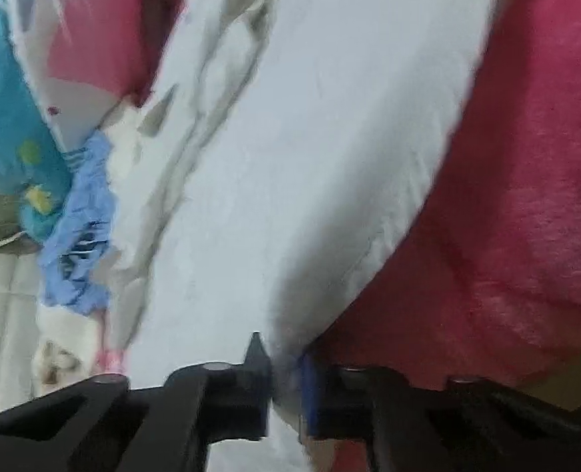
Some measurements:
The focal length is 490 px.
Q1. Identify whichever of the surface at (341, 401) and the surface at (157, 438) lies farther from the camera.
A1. surface at (341, 401)

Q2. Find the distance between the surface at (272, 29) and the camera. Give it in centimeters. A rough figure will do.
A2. 23

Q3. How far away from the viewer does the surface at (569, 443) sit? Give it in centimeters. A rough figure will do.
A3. 6

